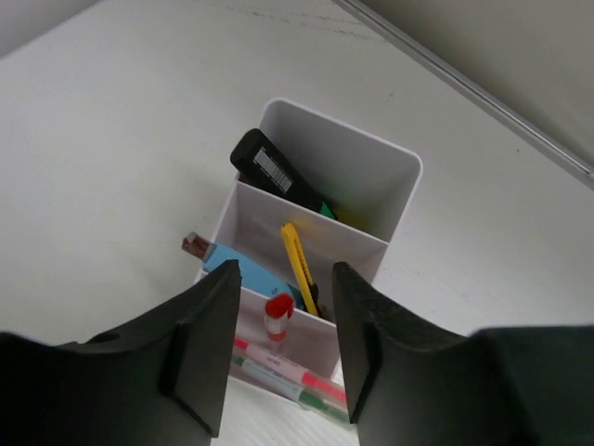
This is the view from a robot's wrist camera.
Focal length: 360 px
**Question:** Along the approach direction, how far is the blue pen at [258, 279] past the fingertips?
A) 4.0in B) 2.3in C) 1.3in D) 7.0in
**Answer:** C) 1.3in

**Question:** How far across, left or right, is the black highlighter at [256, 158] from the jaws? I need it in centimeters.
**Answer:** Left by 1.7cm

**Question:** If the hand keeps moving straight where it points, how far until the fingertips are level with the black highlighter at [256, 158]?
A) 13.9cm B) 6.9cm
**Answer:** B) 6.9cm

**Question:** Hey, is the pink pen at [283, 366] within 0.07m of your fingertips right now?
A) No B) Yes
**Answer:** A) No

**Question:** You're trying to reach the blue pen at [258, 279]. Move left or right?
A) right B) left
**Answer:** B) left

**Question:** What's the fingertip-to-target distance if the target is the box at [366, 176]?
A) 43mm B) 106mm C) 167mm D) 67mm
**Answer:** B) 106mm

